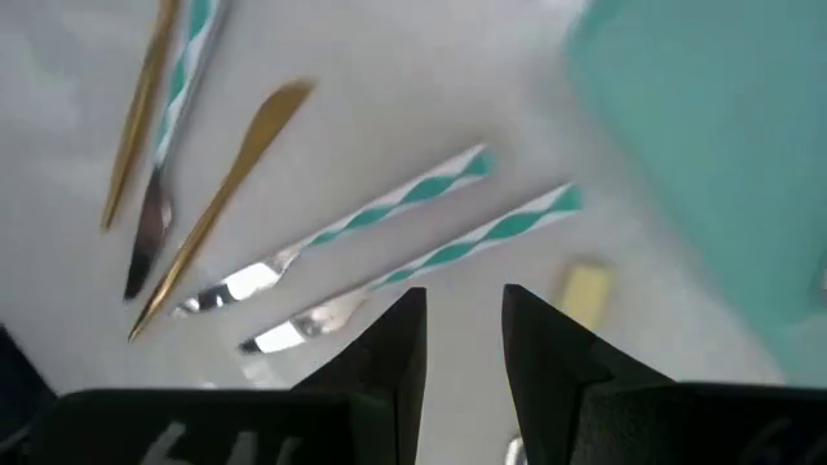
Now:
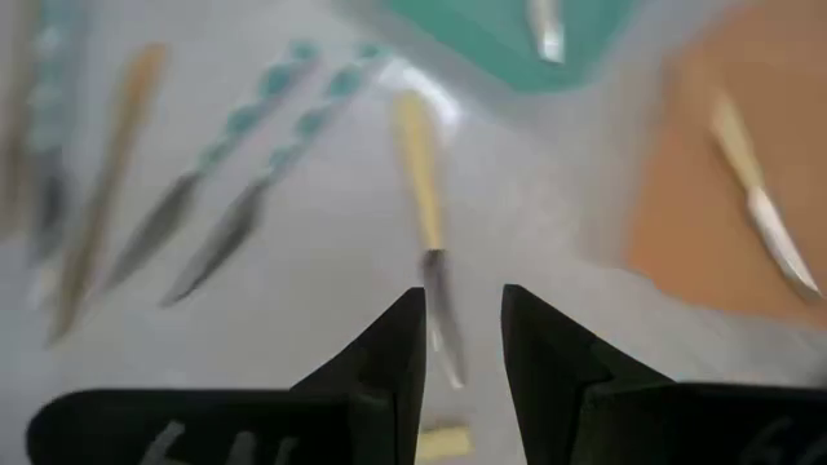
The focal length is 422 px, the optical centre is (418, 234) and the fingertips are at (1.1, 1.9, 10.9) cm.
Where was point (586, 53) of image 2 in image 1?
out of view
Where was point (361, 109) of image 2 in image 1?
[519, 258]
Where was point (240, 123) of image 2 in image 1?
[363, 219]
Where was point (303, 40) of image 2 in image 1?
[487, 150]
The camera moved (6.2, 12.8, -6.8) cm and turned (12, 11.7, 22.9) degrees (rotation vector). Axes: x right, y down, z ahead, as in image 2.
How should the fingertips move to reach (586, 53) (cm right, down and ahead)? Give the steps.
In image 1: out of view, so can't triangulate
Depth by eye: about 29.9 cm
Right of the camera: about 12.0 cm
Down from the camera: about -13.0 cm
Offset = (right, down, depth) - fingertips = (12.0, -13.0, 29.9) - (1.1, 1.9, 10.9) = (10.9, -14.9, 19.0) cm
Is that point where the fingertips would close? no
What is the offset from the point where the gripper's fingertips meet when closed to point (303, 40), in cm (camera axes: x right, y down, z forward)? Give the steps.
In image 1: (487, 150)
Lens distortion: small
With the camera's turn undone = (487, 150) rotated by (-12, -11.7, -22.9) degrees = (382, 235)
Parallax in y = 235 - 40 = 195 px
Pixels from centre = 235 - 234 = 1 px
Depth = (focal length * move down - pixels from centre * move ahead) / parallax = (422 * 12.8 - 1 * (-6.8)) / 195 = (5401.6 - (-6.8)) / 195 = 5408.4 / 195 = 27.7 cm
Right of the camera: about -7.7 cm
Down from the camera: about -12.9 cm
Offset = (right, down, depth) - fingertips = (-7.7, -12.9, 27.7) - (1.1, 1.9, 10.9) = (-8.8, -14.8, 16.8) cm
Is that point where the fingertips would close? no
